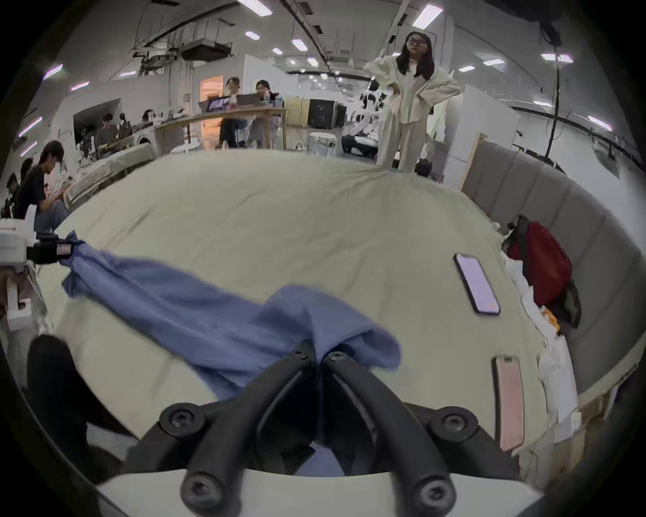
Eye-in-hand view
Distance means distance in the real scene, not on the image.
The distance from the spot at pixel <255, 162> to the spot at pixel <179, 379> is 80.9cm.
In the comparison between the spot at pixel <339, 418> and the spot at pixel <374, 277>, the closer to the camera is the spot at pixel <339, 418>.
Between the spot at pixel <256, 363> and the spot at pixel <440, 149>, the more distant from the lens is the spot at pixel <440, 149>.
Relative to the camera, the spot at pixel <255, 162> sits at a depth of 72.3cm.
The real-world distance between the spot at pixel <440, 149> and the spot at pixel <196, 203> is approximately 349.6cm.
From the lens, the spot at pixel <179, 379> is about 14.2cm away.
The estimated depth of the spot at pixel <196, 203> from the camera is 41.9cm.
